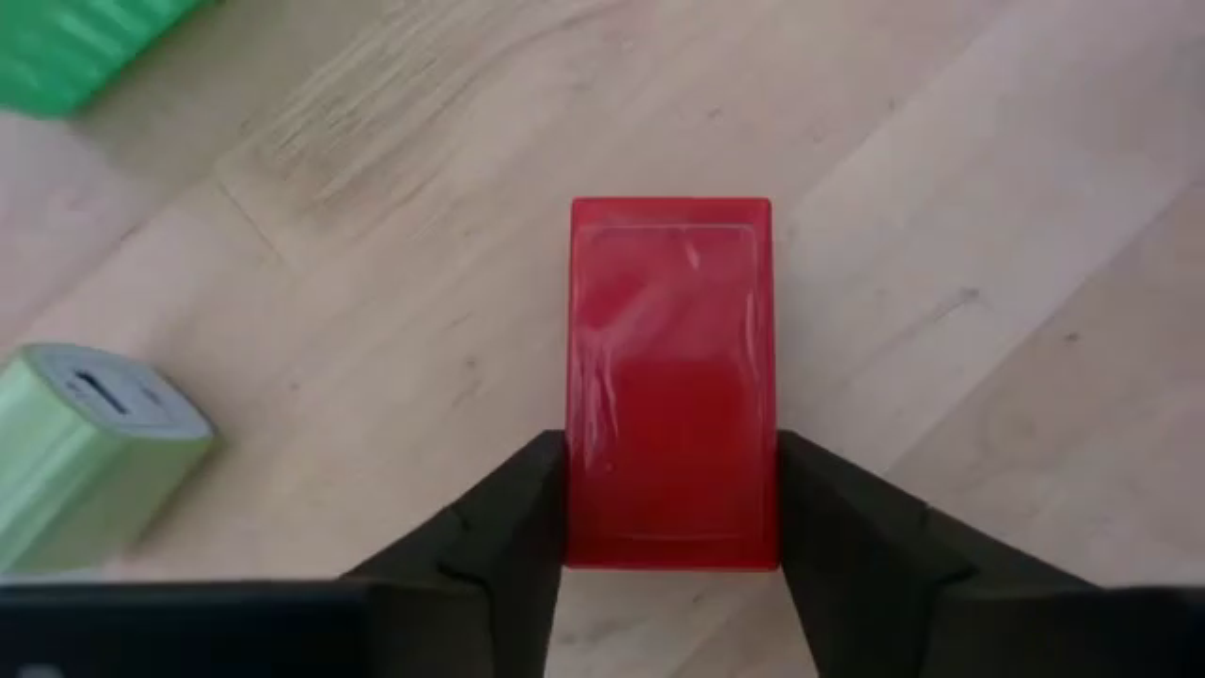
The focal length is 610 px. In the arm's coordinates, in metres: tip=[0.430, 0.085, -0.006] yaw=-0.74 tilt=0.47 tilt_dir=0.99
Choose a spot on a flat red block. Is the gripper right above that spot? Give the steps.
Flat red block: pixel (673, 377)
Where the gripper would land: (663, 452)
Offset right in the image ≈ 0.001 m
Offset up in the image ≈ 0.012 m
Image right, in the arm's axes = (cos(yaw), sin(yaw)) = (cos(-0.74), sin(-0.74)) = (0.738, -0.674)
Image up, in the arm's axes = (-sin(yaw), cos(yaw)) = (0.674, 0.738)
Move = offset right × image right + offset up × image up = 0.001 × (0.738, -0.674) + 0.012 × (0.674, 0.738) = (0.009, 0.008) m
New position = tip + move = (0.430, 0.085) + (0.009, 0.008) = (0.439, 0.093) m
Length of the move = √(0.009² + 0.008²) = 0.012 m
Lined up (within 0.02 m)? 0.012 < 0.02, so yes
